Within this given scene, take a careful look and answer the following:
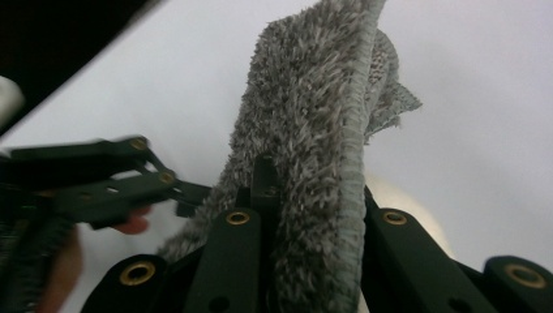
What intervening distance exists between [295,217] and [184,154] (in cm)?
19.0

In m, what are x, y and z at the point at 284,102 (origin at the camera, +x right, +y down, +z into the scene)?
(0.003, -0.018, 0.093)

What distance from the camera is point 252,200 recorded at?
82mm

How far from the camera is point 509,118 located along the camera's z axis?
0.612 feet

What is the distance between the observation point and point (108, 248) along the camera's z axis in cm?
24.1

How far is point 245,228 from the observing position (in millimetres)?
72

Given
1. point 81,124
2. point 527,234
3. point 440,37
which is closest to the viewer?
point 527,234

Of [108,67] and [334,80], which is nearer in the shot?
[334,80]

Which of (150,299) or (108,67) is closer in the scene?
(150,299)

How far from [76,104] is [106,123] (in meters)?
0.05

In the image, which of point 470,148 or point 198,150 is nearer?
point 470,148

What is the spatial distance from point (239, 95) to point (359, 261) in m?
0.20

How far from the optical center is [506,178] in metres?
0.18

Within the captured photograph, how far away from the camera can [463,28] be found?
8.28 inches

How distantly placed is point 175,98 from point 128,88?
5.8 cm

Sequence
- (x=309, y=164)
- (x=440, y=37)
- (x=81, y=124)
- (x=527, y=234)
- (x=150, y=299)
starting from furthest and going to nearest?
(x=81, y=124), (x=440, y=37), (x=527, y=234), (x=309, y=164), (x=150, y=299)

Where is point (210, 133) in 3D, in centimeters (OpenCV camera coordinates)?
(-5.5, -2.0, 24.3)

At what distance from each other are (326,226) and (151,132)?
233mm

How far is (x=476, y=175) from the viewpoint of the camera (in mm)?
183

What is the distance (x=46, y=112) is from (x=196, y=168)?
7.90 inches

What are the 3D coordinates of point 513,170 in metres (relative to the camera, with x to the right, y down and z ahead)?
(0.151, 0.008, 0.179)

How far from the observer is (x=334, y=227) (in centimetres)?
6.6

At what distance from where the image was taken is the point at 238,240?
2.64 inches
